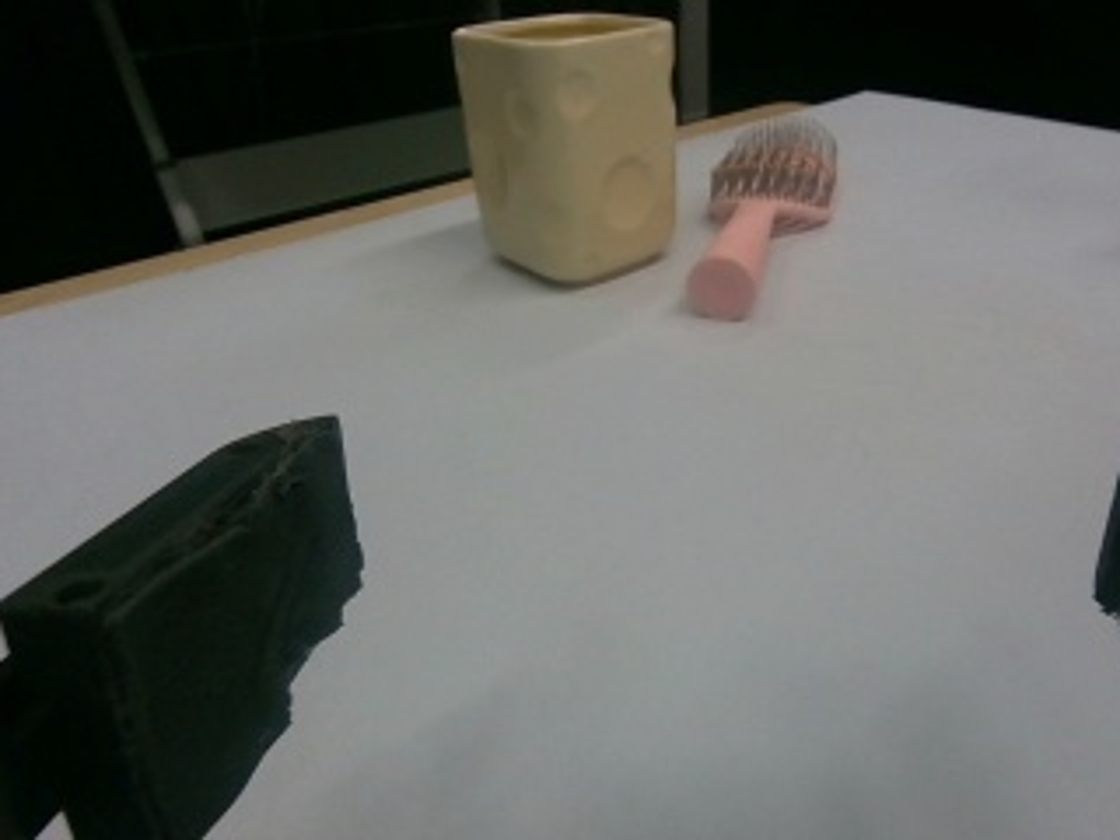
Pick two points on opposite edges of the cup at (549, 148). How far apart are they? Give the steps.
True size ≈ 9.7 cm
Endpoints: (470, 148), (673, 148)
Size in pixels = 673 − 470 = 203 px
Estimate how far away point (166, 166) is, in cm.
148.2
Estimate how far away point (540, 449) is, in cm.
26.2
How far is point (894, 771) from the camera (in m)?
0.162
